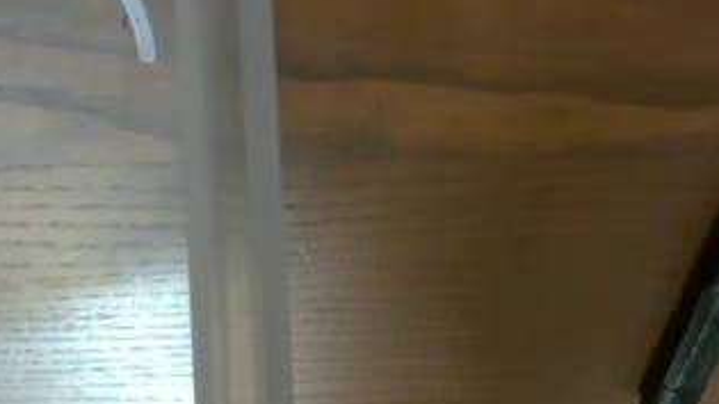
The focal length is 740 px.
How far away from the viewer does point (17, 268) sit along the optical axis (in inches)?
7.47

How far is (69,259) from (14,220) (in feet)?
0.059

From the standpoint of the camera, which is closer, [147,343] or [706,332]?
[147,343]

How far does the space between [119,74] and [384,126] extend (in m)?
0.068

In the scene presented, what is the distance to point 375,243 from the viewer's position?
0.211 metres

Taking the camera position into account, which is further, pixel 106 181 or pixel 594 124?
pixel 594 124

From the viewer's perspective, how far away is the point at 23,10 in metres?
0.163

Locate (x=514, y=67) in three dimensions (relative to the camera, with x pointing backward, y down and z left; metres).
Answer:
(-0.196, -0.033, -0.037)

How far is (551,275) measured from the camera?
0.229 m

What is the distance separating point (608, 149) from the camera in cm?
21.3

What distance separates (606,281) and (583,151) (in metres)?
0.046

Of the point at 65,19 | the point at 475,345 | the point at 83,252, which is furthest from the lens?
the point at 475,345

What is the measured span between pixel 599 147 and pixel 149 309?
0.130m

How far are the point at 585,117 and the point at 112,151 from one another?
12.2cm

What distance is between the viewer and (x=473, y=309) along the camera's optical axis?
0.753 ft

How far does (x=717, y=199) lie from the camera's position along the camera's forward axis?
229mm

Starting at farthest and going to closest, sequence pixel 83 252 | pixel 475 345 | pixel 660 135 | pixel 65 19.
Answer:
pixel 475 345 > pixel 660 135 > pixel 83 252 > pixel 65 19

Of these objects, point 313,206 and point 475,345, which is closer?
point 313,206

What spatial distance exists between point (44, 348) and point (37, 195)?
0.049 m

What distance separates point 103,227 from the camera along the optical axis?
19.0 cm

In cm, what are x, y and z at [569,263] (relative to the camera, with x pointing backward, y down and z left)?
(-22.9, 1.9, -6.0)

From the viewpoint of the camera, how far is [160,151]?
0.179 m

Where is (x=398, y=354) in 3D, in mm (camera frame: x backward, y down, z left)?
(-232, 48, -11)
